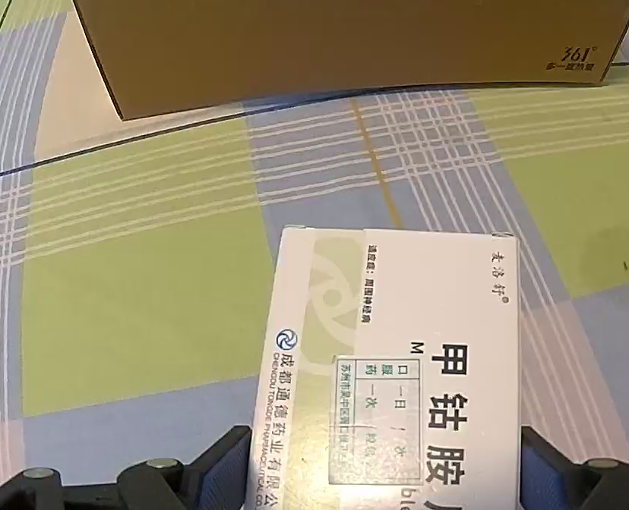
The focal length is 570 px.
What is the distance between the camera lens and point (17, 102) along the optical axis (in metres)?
0.38

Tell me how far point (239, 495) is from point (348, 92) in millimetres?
287

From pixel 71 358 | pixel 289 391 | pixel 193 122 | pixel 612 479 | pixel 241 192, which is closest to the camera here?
pixel 612 479

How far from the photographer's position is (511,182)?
0.32 meters

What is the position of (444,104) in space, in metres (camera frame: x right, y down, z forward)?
(0.082, -0.099, 0.353)

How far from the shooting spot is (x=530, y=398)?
25.1 centimetres

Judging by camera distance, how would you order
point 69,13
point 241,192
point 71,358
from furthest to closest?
point 69,13 → point 241,192 → point 71,358

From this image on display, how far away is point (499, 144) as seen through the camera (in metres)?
0.33

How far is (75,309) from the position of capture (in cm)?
28.8

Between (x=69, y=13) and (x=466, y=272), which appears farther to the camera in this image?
(x=69, y=13)

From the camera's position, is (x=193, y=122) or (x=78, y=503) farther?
(x=193, y=122)

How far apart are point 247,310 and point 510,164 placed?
0.586ft

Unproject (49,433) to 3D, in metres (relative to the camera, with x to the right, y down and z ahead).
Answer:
(-0.135, 0.086, 0.252)

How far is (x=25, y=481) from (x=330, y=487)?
0.245ft

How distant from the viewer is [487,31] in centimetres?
31.5

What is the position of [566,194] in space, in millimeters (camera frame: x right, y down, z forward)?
(149, -38, 313)

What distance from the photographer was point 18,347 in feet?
0.91

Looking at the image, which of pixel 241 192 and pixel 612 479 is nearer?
pixel 612 479

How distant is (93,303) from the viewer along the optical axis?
0.29m

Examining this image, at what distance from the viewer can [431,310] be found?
0.15 m

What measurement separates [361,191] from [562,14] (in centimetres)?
16.9

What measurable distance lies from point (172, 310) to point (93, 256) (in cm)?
6.3

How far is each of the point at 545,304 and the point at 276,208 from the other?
0.506 ft
